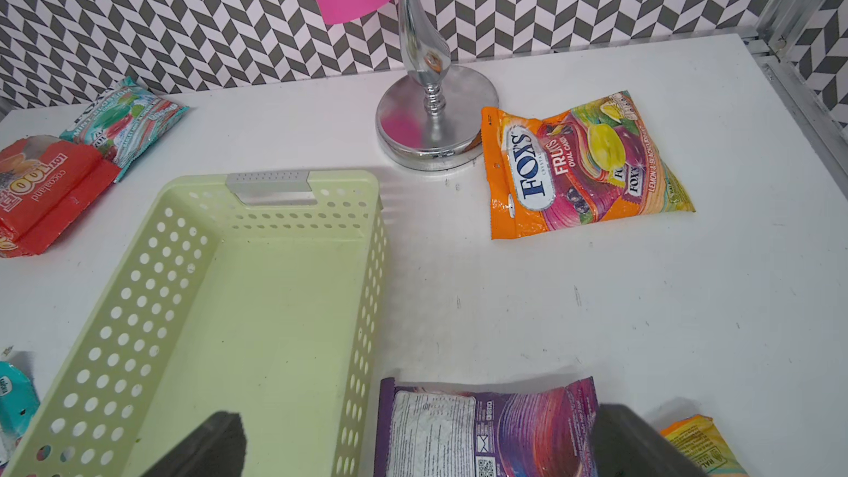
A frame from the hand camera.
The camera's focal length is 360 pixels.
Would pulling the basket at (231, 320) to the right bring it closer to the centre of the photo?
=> yes
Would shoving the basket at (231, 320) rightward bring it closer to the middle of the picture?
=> yes
